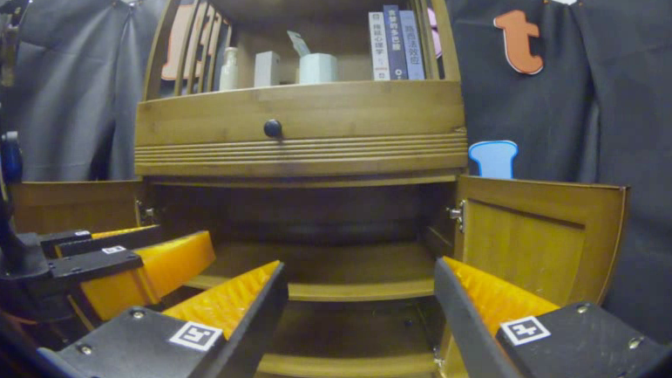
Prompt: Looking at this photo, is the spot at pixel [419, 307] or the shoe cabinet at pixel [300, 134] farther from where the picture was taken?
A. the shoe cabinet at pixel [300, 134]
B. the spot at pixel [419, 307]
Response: B

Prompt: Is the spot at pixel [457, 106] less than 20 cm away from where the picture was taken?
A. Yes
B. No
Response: B

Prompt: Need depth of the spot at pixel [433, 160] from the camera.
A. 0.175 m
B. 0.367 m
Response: B

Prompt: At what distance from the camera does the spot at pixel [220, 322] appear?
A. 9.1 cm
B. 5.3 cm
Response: A

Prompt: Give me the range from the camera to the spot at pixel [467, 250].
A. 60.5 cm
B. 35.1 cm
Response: B

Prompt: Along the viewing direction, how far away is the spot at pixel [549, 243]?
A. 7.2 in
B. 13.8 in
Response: A

